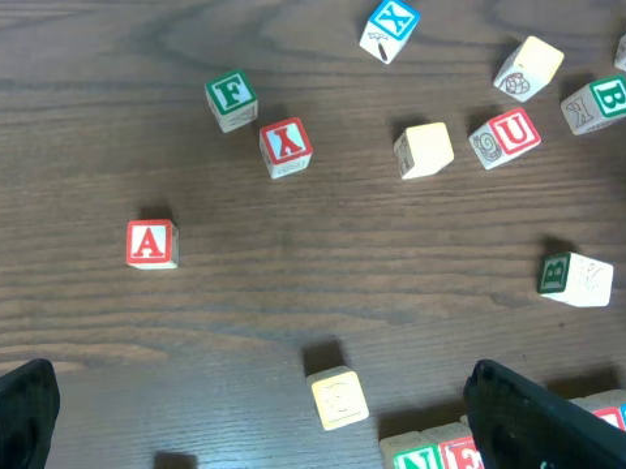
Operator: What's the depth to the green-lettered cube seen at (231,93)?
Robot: Estimated at 12.3 in.
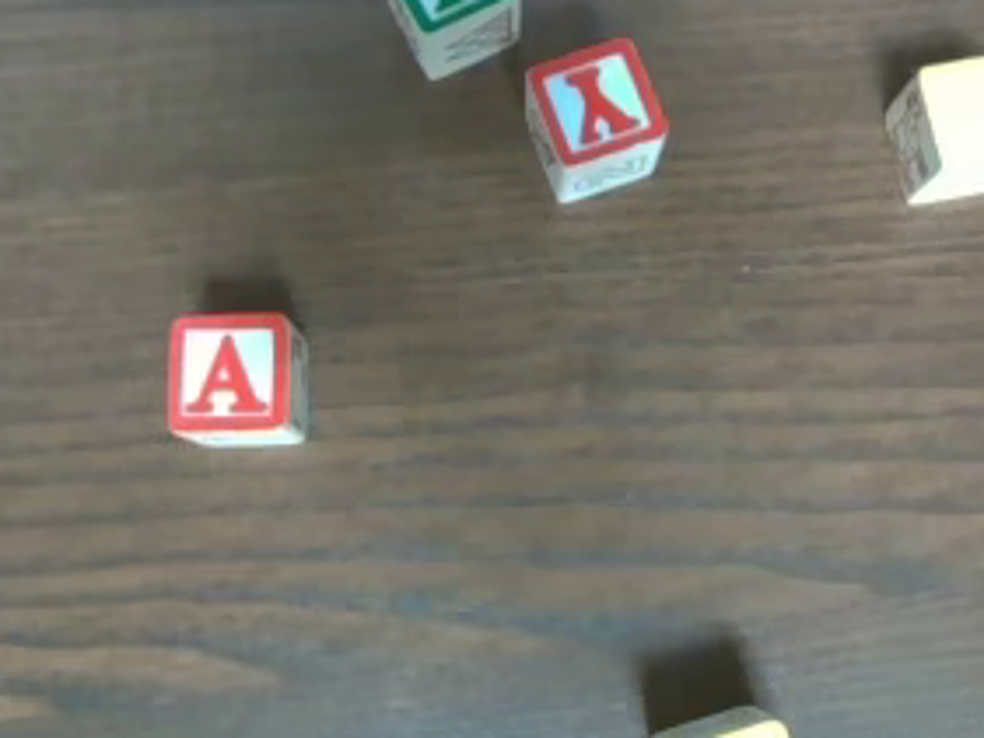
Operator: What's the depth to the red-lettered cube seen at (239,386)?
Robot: Estimated at 11.3 in.
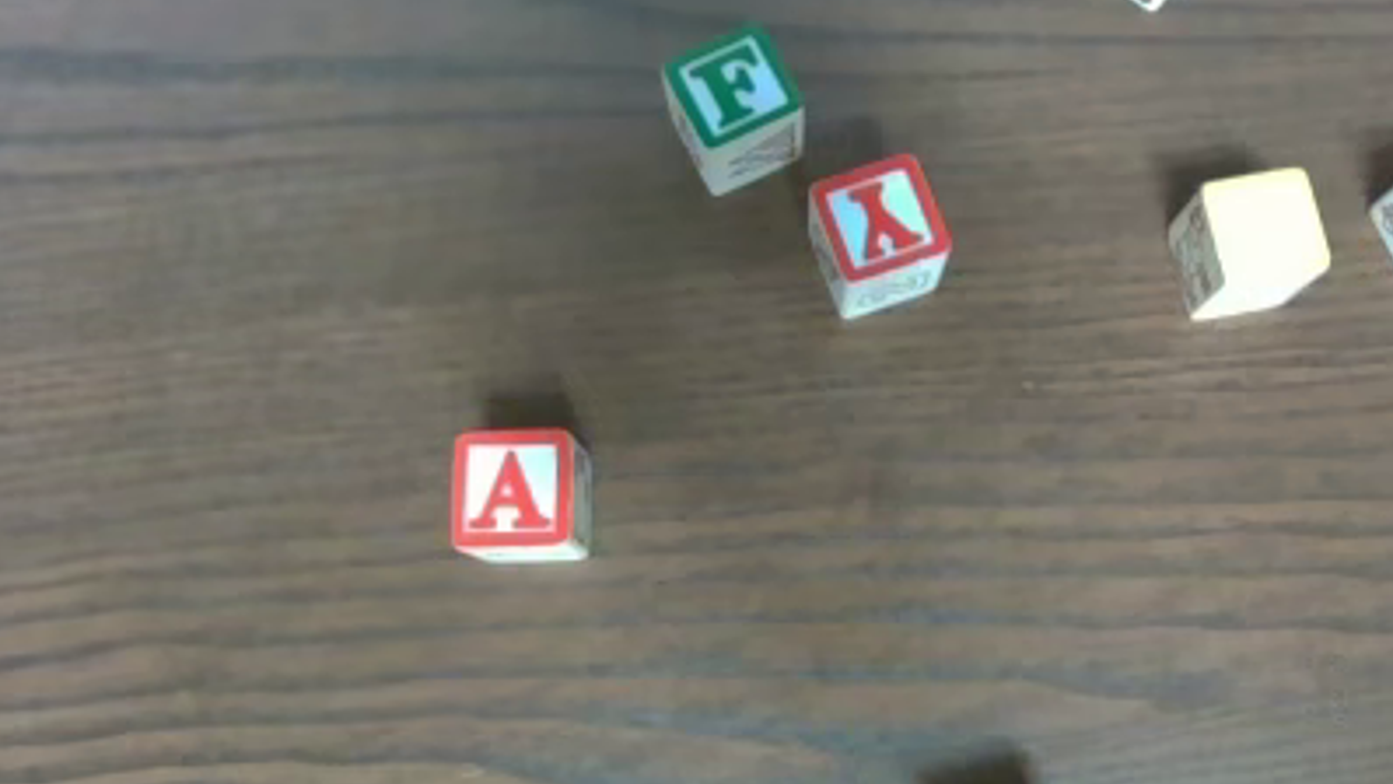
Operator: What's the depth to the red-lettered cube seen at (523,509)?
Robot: Estimated at 11.3 in.
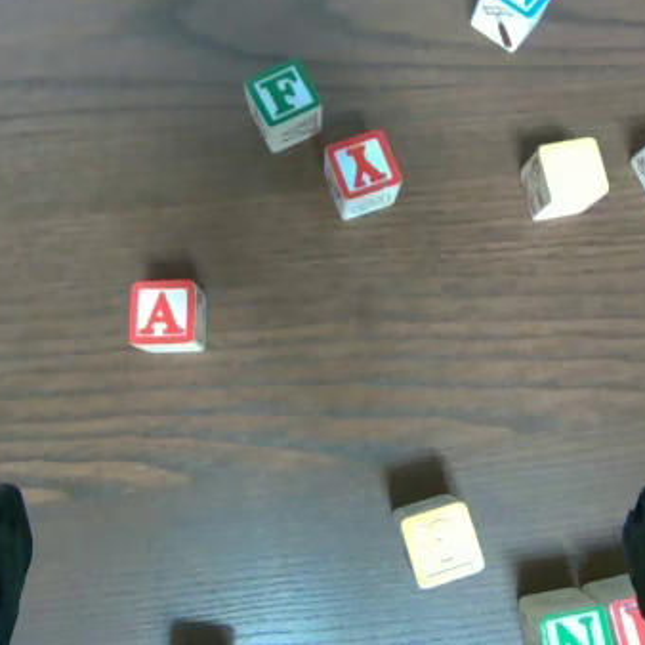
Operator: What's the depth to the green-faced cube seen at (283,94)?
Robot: Estimated at 12.1 in.
